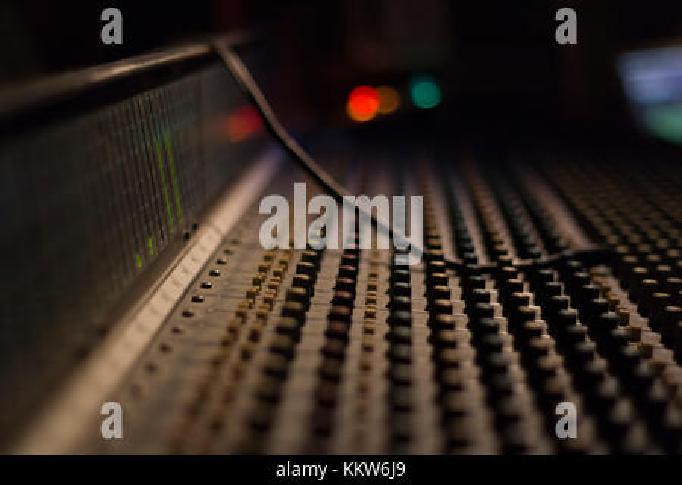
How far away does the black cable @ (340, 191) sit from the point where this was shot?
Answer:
109.7 cm.
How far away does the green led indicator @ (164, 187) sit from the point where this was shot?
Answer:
96.4 cm.
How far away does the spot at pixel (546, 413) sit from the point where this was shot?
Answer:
75.2 cm.
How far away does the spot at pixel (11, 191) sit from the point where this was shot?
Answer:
69.4 cm.
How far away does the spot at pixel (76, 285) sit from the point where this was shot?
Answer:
76.9 cm.
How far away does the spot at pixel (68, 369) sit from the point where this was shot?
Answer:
76.3 cm.
